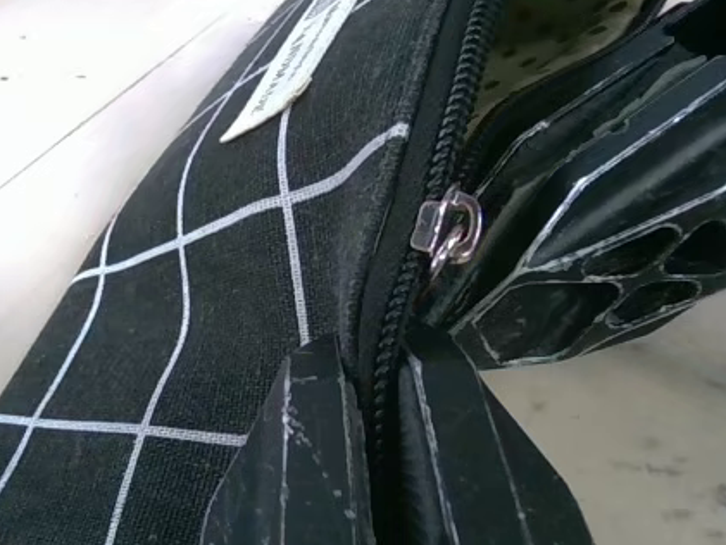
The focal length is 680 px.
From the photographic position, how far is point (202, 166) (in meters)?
0.16

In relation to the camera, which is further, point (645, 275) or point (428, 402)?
point (645, 275)

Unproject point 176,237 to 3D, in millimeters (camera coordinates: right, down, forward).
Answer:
(-42, -8, 150)

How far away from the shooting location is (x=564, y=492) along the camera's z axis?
2.54 inches

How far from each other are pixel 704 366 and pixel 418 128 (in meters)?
0.11

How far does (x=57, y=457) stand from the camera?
131 mm

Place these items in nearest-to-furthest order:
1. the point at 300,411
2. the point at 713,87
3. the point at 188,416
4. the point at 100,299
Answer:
1. the point at 300,411
2. the point at 713,87
3. the point at 188,416
4. the point at 100,299

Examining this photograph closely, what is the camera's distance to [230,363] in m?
0.12

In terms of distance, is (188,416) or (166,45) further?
(166,45)

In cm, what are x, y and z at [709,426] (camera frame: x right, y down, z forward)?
(7.8, 3.5, 15.7)

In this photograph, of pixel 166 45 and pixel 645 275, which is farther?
pixel 166 45

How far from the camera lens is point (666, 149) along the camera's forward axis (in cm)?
9.3

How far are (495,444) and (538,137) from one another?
58 mm

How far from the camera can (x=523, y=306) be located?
0.11 m

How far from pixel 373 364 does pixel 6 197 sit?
157mm

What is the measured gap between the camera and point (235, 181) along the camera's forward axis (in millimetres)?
142

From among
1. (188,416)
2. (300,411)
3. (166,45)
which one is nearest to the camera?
(300,411)

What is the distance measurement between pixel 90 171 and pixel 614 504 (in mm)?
165

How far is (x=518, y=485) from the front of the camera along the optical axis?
0.06m

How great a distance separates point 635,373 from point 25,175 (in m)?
0.18

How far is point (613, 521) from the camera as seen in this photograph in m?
0.14

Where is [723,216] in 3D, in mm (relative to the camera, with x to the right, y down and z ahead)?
(47, -7, 93)

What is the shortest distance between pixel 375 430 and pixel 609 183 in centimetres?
4.7
